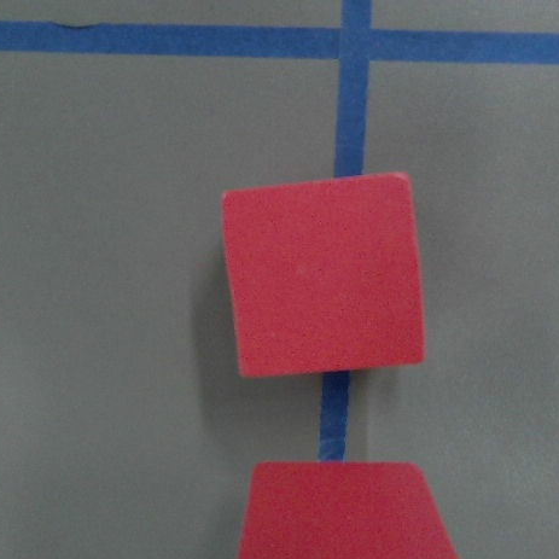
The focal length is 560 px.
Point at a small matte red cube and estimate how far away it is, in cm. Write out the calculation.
Location: (322, 260)
Edges: (315, 182), (334, 370)
Apparent span = sqrt((334 - 315)**2 + (370 - 182)**2) = 189 px
Actual span ~ 5.0 cm
Distance from the camera = focal length * actual span / apparent span = 560 * 5.0 / 189 = 14.8 cm
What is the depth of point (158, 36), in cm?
19.1
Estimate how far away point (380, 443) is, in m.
0.202
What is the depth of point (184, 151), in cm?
19.5
